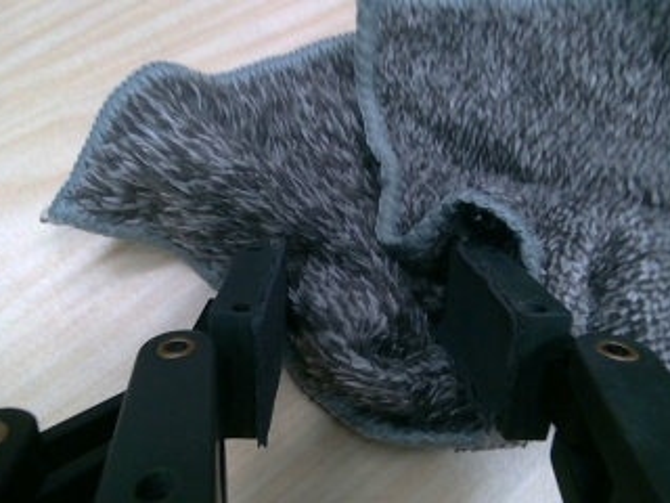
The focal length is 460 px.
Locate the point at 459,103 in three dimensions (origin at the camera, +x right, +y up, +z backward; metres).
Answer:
(0.033, 0.039, -0.120)

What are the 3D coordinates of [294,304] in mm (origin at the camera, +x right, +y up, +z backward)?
(-9, -11, -95)

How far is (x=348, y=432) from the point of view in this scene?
105 mm

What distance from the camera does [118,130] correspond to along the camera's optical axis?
97 mm

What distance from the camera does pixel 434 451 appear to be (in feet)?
0.338

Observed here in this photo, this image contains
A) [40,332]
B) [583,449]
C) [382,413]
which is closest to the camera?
[583,449]

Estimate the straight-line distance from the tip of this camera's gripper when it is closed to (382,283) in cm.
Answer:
1.5

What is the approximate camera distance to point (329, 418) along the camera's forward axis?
0.345 feet

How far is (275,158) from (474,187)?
0.160 ft

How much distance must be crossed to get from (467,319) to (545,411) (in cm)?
2.0

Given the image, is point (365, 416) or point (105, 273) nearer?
point (365, 416)

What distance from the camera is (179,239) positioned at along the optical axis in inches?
3.99

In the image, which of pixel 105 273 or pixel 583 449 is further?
pixel 105 273

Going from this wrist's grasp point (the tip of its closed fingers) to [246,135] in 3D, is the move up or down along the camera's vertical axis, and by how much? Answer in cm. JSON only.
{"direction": "up", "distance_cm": 3.6}

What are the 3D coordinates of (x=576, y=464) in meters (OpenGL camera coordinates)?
(0.034, -0.030, -0.063)

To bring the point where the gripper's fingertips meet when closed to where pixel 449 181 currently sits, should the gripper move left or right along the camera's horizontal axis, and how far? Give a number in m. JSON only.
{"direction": "right", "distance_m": 0.020}

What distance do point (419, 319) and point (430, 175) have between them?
3.7cm

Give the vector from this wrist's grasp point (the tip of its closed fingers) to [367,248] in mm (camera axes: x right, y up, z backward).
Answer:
(-1, 8, 12)

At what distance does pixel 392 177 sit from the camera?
0.108 metres

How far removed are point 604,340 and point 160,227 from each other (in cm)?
8.7

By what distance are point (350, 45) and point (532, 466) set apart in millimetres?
122

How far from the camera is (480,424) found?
3.38 inches

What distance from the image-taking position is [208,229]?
10.0cm

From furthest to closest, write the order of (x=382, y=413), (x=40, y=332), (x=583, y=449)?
(x=40, y=332) → (x=382, y=413) → (x=583, y=449)

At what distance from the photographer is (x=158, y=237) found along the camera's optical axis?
3.99 inches
